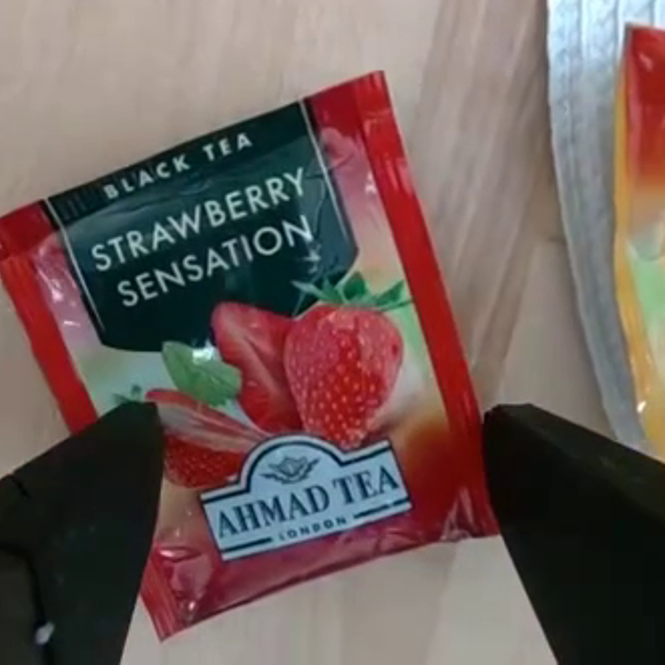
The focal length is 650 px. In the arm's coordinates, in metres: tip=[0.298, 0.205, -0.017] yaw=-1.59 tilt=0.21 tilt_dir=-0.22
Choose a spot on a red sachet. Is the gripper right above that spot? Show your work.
Red sachet: at (248, 344)
Going straight down, the gripper lands at: (323, 415)
Error right in the picture ≈ -0.013 m
Error up in the picture ≈ 0.016 m
Picture right, in the arm's axes = (cos(yaw), sin(yaw)) = (cos(-1.59), sin(-1.59)) = (-0.019, -1.000)
Picture up, in the arm's axes = (-sin(yaw), cos(yaw)) = (1.000, -0.019)
Move = error right × picture right + error up × picture up = -0.013 × (-0.019, -1.000) + 0.016 × (1.000, -0.019) = (0.016, 0.013) m
Target = tip + move = (0.298, 0.205) + (0.016, 0.013) = (0.314, 0.218) m
Distance to move = √(0.016² + 0.013²) = 0.021 m
Lined up (within 0.02 m)? 0.021 ≥ 0.02, so no
